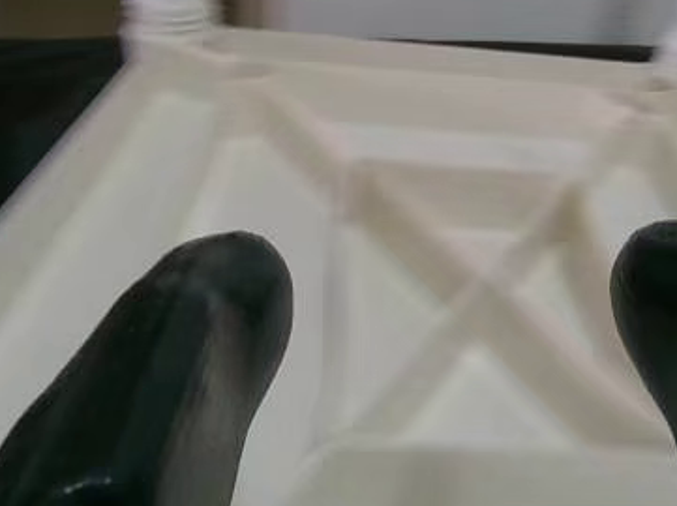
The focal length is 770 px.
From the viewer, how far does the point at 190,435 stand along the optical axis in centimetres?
6.7

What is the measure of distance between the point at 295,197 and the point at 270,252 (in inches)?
9.88

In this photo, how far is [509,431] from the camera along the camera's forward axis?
23.7 centimetres

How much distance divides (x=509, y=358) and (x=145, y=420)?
21.5 cm

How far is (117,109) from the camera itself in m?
0.35

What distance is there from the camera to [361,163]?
0.35 m

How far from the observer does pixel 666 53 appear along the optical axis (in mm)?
426

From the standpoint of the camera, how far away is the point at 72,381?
0.224ft

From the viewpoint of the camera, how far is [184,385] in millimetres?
67

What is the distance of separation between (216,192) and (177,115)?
0.07m

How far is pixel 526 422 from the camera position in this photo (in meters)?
0.24

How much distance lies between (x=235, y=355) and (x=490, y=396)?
7.26 inches

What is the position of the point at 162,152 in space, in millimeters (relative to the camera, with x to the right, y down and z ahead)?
(-80, -46, 352)

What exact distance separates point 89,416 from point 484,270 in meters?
0.25

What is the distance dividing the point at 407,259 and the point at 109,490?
250mm

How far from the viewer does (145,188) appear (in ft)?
1.06

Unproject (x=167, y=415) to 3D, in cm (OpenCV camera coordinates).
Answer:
(-1.4, 1.3, 6.5)

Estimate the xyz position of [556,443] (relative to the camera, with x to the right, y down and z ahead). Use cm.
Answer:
(6.7, 5.9, 23.3)
